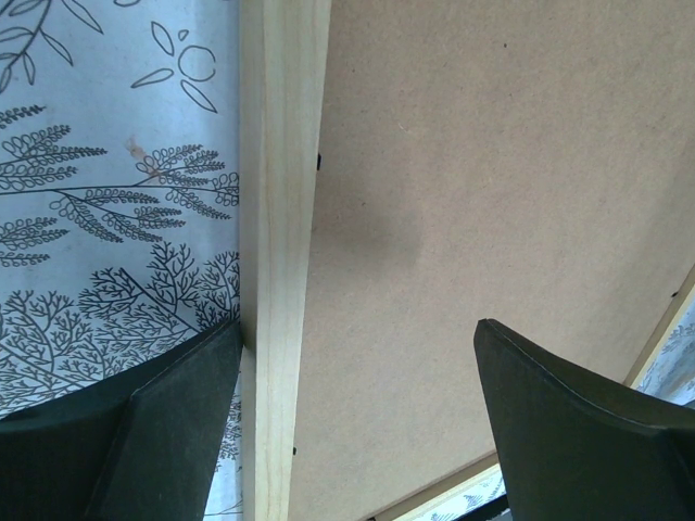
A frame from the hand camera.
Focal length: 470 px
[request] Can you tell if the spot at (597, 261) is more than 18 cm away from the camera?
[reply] Yes
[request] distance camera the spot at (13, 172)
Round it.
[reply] 10 cm
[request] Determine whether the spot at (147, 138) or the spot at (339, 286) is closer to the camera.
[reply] The spot at (147, 138)
